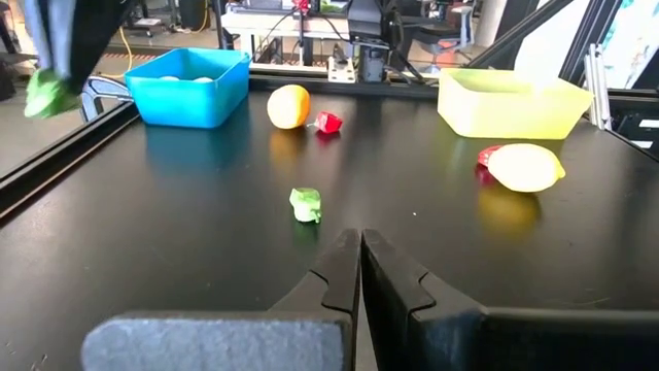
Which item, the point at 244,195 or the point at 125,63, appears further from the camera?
the point at 125,63

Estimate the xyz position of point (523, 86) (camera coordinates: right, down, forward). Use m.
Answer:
(0.313, -0.167, 0.540)

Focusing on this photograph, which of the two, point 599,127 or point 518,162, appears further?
point 599,127

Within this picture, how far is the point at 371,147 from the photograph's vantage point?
0.418 meters

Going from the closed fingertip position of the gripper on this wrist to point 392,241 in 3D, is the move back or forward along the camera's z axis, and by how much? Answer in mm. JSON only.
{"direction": "forward", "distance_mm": 167}

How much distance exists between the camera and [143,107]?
1.404ft

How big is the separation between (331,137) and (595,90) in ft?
1.514

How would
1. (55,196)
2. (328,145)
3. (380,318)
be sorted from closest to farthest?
(380,318) < (55,196) < (328,145)

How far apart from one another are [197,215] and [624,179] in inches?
18.58

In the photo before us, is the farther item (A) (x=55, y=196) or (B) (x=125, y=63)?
(B) (x=125, y=63)

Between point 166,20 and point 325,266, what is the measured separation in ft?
18.232

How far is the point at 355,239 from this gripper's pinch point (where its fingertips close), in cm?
1.6

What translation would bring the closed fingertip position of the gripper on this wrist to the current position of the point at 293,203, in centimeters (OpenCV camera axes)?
(-4.2, -0.6, 17.8)

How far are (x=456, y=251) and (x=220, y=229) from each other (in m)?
0.195

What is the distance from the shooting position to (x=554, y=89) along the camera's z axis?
1.642 feet

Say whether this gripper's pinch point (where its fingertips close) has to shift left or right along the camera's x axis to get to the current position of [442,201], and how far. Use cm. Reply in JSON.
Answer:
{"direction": "right", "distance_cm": 9.9}

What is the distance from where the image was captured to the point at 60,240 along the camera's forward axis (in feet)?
0.846

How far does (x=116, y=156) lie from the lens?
372 millimetres

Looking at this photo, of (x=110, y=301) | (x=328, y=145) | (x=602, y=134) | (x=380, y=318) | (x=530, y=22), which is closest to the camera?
(x=380, y=318)

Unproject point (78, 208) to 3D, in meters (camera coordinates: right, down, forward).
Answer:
(-0.223, 0.018, 0.291)

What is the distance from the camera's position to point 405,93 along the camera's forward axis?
59.3 centimetres

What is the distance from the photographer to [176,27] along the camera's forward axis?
15.140 ft

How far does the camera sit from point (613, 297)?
240 mm

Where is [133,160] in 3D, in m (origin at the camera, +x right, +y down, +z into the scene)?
(-0.219, -0.031, 0.365)

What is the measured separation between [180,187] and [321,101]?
29.5 centimetres

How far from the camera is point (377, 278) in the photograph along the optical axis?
0.079 meters

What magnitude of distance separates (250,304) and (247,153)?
0.703 ft
